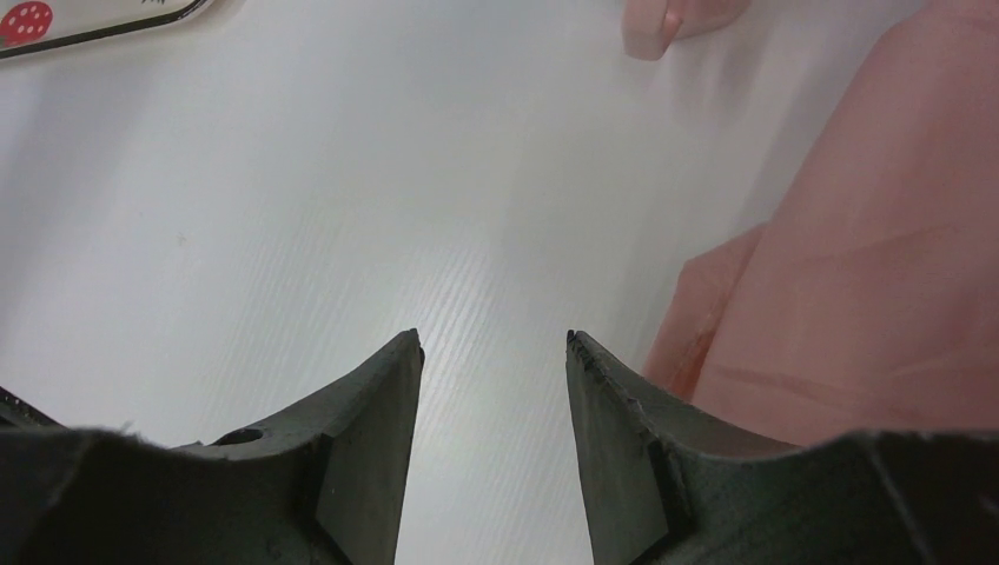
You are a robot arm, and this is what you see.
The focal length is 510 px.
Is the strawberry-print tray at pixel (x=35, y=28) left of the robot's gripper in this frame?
yes
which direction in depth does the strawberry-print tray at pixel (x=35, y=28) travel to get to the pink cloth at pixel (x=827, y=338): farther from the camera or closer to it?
closer
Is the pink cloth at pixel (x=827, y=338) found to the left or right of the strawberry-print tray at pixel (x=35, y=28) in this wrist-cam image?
right
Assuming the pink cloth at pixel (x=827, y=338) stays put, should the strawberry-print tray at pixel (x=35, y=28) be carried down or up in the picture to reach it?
down
